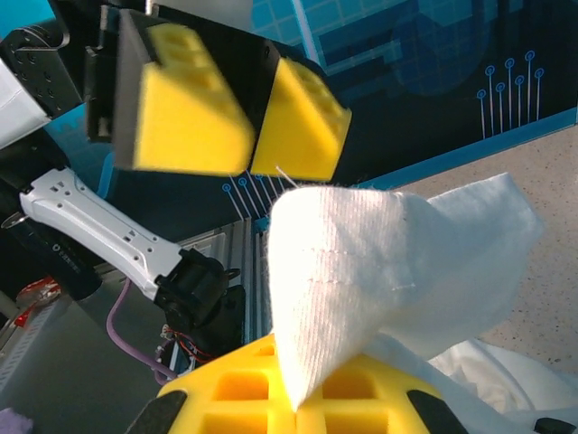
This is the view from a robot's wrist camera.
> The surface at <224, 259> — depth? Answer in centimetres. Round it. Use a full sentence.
Looking through the camera, the surface at <224, 259> is about 69 centimetres away.
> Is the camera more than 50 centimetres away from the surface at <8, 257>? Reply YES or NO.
YES
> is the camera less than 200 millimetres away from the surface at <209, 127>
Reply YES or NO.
YES
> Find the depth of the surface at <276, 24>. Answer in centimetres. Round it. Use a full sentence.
Relative to the camera, the surface at <276, 24> sits at a depth of 58 centimetres.
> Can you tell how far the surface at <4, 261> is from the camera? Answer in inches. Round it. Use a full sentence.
From the viewpoint of this photo, the surface at <4, 261> is 31 inches away.
